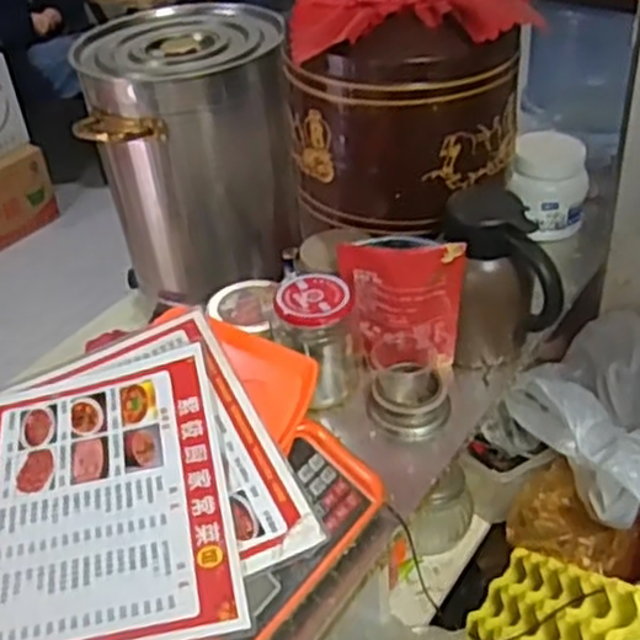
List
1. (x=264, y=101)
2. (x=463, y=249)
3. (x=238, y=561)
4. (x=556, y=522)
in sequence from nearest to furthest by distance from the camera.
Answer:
(x=238, y=561) → (x=463, y=249) → (x=556, y=522) → (x=264, y=101)

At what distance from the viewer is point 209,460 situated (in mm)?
707

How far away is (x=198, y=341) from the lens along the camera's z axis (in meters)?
0.802

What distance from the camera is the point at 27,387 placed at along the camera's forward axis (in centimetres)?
79.3

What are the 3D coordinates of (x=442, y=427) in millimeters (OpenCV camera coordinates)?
(131, 115, 907)

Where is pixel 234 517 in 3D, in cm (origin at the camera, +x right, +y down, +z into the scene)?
(-6.7, 15.4, 65.9)

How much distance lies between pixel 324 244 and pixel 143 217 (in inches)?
25.55

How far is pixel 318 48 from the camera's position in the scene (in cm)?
88.4

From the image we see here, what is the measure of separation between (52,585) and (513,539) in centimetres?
66.4

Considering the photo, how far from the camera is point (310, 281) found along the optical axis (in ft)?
2.978

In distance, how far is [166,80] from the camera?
1.373m

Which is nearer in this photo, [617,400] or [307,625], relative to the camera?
[307,625]

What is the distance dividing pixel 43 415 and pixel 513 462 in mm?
649

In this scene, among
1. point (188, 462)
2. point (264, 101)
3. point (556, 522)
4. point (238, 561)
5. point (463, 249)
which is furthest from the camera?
point (264, 101)

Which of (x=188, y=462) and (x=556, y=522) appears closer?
(x=188, y=462)

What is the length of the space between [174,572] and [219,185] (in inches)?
37.52

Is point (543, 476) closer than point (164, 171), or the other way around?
point (543, 476)

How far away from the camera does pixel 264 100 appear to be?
4.680ft

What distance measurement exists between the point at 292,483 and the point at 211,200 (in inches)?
35.09

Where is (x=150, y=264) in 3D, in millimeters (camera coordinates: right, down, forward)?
(-316, -104, 1588)

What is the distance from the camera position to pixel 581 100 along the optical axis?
1451 mm

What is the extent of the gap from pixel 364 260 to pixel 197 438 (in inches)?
11.02

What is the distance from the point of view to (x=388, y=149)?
0.970m
